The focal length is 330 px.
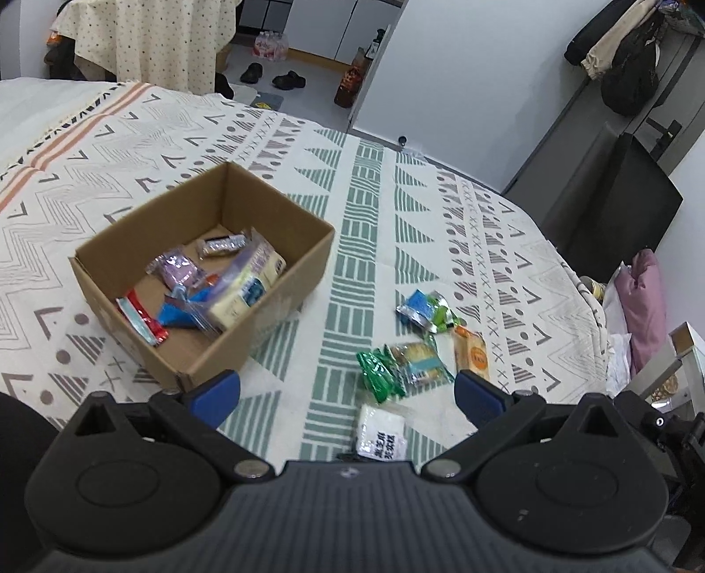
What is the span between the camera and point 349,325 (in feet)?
1.210

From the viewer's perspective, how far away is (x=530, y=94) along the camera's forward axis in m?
1.180

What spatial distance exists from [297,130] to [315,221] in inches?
15.53

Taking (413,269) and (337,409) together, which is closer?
(337,409)

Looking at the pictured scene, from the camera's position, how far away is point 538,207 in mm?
1323

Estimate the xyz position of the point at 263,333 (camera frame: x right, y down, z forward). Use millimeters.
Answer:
(-73, 34, 275)

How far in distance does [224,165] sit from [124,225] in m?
0.132

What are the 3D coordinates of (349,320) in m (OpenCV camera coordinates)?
(0.001, 0.030, 0.373)

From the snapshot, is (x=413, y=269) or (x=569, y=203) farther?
(x=569, y=203)

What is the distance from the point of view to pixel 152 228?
27.4 cm

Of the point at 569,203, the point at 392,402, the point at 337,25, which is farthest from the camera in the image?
the point at 337,25

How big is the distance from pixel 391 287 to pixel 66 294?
0.401 metres

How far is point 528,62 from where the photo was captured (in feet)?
3.449

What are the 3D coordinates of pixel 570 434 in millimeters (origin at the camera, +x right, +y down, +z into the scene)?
(55, 35, 61)

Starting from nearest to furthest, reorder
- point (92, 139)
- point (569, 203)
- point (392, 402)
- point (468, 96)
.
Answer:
point (392, 402) → point (92, 139) → point (569, 203) → point (468, 96)

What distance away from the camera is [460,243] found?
1.770 ft

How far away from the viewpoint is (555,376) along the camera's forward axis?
426 mm

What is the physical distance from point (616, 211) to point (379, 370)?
2.429 feet

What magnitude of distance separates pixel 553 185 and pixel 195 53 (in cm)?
149.6

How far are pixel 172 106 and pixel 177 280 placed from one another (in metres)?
0.496

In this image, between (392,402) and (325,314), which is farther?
(325,314)

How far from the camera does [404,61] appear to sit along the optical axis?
46.98 inches

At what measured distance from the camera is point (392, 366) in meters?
0.320
